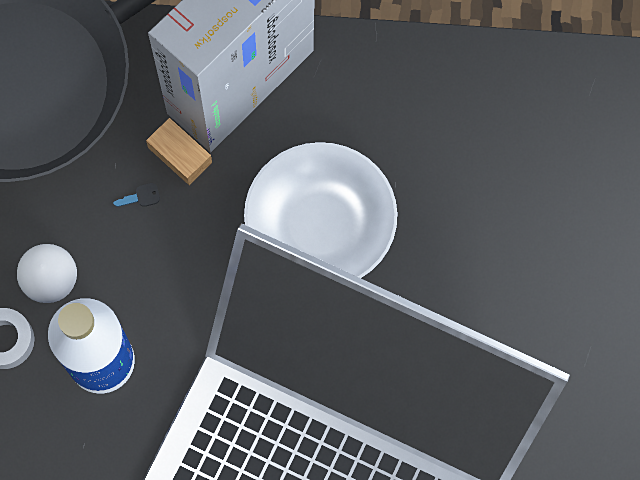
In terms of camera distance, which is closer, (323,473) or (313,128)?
(323,473)

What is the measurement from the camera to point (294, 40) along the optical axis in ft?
4.819

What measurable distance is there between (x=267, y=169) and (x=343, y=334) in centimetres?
21.9

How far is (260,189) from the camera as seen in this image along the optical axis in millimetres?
1476

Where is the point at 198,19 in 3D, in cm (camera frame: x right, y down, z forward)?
(-11.0, -19.9, 133.4)

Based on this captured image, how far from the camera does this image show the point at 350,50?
154.7 cm

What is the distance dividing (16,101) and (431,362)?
52.4 centimetres

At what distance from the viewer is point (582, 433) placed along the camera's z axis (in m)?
1.437

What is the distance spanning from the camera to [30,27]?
5.069ft

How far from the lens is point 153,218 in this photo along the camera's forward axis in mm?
1493

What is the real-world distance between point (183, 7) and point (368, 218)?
29.6cm

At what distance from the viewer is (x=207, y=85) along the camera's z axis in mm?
1357

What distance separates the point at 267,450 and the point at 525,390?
10.62 inches

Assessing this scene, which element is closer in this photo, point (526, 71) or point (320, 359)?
point (320, 359)

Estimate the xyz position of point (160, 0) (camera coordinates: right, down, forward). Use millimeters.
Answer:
(-267, -400, 2472)

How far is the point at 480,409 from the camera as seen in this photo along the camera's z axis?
1.334 metres

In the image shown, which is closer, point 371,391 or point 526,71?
point 371,391

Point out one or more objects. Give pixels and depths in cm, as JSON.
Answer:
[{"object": "bowl", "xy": [325, 205], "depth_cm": 149.5}, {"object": "box", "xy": [227, 59], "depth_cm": 135.0}]
